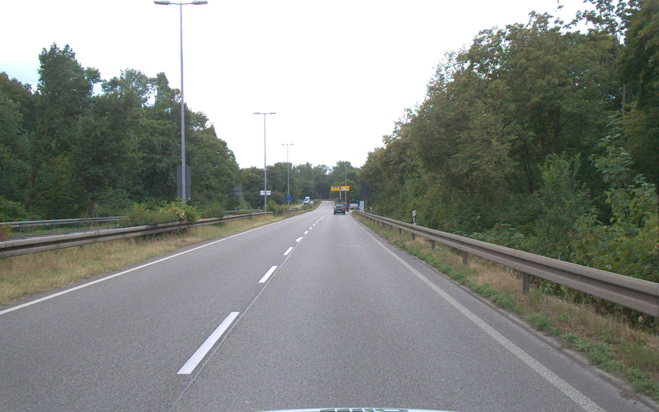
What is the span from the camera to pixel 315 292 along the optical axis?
32.6 feet

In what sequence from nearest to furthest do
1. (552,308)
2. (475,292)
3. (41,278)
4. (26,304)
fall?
(552,308)
(26,304)
(475,292)
(41,278)

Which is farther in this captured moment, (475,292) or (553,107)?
(553,107)

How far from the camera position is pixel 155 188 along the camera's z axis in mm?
72508

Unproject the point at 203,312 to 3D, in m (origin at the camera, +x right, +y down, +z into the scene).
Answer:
(-1.89, 1.50, 7.93)

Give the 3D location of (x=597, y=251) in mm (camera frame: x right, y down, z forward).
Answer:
(6002, 1061, 12691)

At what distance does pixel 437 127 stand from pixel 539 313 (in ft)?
66.5

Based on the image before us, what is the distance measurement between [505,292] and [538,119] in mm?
26950

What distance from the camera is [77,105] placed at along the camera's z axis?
4505 cm

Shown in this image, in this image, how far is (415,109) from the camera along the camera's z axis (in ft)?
92.4

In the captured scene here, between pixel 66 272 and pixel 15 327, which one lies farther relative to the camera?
pixel 66 272

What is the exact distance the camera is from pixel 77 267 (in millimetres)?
12026

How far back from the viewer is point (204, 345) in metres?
6.05

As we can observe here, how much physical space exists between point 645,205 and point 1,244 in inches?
564

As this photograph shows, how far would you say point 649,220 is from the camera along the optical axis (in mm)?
10812

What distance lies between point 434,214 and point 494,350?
97.9 feet

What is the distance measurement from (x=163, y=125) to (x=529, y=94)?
2183 inches

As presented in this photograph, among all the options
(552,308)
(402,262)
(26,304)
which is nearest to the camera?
(552,308)

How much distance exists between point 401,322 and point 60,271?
770 cm

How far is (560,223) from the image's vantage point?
15.3 m

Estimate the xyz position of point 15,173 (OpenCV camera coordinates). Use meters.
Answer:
(-39.40, -3.42, 68.41)

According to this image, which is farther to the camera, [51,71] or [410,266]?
[51,71]

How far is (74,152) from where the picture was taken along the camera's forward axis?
159ft
